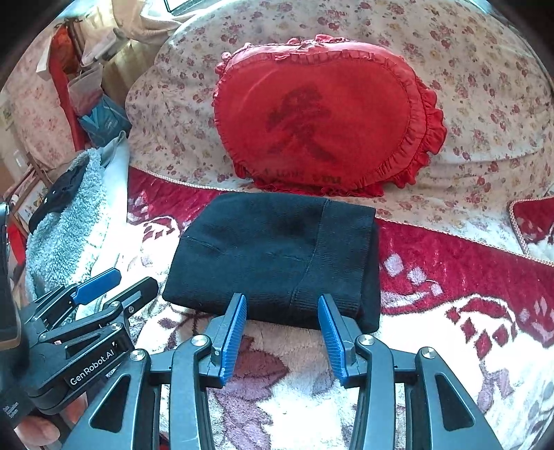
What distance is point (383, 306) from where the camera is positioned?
0.624ft

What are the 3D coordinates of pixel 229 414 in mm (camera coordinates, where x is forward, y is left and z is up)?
(154, 47, -163)

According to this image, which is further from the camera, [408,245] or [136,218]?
[136,218]

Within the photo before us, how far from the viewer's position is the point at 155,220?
0.395 meters

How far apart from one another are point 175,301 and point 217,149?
1.372ft

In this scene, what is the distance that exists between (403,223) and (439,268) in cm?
8.7

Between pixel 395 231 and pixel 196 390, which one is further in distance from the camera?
pixel 395 231

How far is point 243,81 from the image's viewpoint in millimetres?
285

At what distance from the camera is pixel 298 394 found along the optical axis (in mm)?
158

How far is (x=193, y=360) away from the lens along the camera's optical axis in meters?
0.065

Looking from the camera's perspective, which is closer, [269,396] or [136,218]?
[269,396]

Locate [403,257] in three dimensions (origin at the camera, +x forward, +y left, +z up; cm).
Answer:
(21.8, -14.5, -1.4)

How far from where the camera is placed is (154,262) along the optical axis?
11.78 inches

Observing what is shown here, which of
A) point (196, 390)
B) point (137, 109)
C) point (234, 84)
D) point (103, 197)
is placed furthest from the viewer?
point (137, 109)

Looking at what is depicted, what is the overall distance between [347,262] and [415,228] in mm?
146

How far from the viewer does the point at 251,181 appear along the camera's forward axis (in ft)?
1.556

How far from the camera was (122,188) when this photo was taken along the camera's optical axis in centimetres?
40.3

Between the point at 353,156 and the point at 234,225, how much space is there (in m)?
0.217

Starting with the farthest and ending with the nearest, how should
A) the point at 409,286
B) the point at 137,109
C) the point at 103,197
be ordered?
1. the point at 137,109
2. the point at 103,197
3. the point at 409,286

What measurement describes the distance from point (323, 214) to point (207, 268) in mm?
126

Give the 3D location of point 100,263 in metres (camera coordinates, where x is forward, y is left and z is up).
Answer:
(0.320, 0.358, -0.037)

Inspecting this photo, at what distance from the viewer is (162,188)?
1.440ft

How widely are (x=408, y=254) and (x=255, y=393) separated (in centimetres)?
22.3
